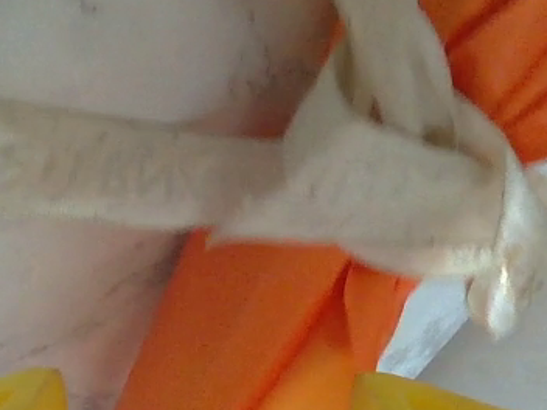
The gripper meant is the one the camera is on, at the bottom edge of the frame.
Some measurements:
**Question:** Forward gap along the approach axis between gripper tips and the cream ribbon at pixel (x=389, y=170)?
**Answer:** Looks like 3.5cm.

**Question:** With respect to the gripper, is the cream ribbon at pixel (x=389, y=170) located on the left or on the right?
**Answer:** Going by the photo, right.

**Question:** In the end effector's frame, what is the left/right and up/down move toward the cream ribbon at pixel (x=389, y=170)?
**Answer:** It's 3.3cm right and 2.4cm up in the gripper's frame.

